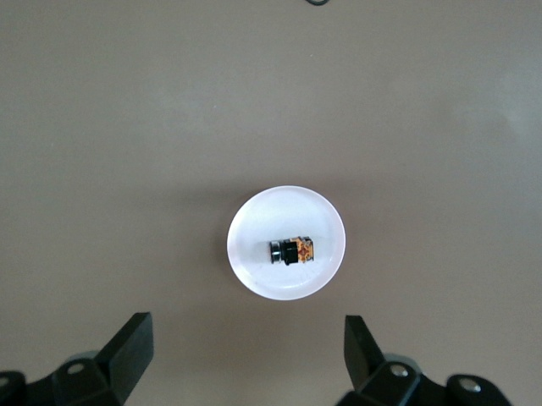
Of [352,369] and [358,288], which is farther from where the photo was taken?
[358,288]

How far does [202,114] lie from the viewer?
485 millimetres

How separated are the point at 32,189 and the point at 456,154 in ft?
2.163

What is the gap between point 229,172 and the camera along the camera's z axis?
502 mm

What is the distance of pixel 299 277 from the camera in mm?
533

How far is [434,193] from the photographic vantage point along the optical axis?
537mm

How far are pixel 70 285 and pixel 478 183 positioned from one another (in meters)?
0.679

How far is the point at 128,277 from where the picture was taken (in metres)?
0.514

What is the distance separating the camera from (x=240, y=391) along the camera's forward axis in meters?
0.564

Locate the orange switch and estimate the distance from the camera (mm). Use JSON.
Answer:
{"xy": [292, 252], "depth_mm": 497}

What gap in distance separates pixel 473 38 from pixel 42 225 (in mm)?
719

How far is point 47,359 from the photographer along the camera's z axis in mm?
524

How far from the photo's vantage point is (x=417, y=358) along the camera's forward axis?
22.97 inches

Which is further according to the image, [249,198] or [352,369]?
[249,198]

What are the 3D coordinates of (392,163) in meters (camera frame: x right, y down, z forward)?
(0.190, -0.065, 0.522)

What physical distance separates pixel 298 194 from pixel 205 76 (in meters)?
0.221

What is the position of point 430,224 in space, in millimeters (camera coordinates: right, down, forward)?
(263, 34, 545)
